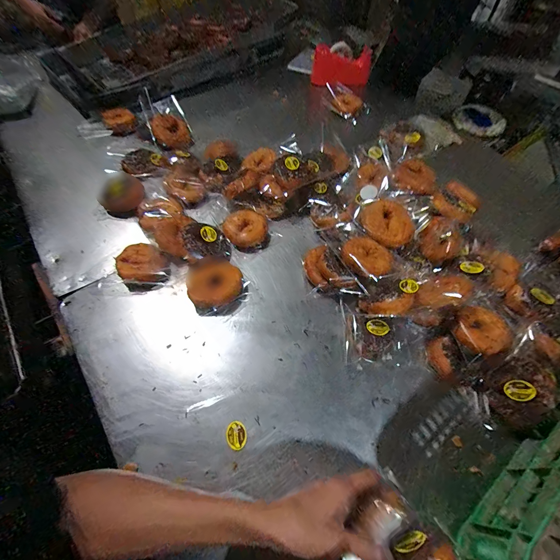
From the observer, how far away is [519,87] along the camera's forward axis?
1.686 meters

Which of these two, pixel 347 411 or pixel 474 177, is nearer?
pixel 347 411

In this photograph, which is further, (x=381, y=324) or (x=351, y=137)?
(x=351, y=137)

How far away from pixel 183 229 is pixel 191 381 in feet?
0.968

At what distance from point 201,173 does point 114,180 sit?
202mm

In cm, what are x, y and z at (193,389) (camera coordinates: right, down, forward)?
(-14.5, 18.5, 49.4)

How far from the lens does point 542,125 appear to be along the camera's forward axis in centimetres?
167.4

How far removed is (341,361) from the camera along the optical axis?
0.528 meters

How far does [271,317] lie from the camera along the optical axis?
57.0cm

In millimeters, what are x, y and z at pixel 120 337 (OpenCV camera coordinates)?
(-296, 107, 545)

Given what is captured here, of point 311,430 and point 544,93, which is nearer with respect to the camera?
point 311,430

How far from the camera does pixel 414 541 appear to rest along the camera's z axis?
1.165 feet

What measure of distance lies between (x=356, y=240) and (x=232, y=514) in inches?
17.94

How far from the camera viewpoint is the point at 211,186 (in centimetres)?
74.0

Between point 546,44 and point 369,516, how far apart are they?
237.9 cm

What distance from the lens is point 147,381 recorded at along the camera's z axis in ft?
1.642

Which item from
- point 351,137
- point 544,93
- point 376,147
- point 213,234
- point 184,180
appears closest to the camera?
point 213,234

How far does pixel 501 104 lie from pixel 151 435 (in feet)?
7.787

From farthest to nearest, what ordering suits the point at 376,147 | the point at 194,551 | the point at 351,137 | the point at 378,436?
1. the point at 351,137
2. the point at 376,147
3. the point at 378,436
4. the point at 194,551

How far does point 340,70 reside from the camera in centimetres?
105.7

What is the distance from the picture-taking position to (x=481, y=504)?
41.0 centimetres

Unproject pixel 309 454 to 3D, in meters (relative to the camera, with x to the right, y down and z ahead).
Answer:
(0.047, 0.272, 0.456)

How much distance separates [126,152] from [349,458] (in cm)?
87.5
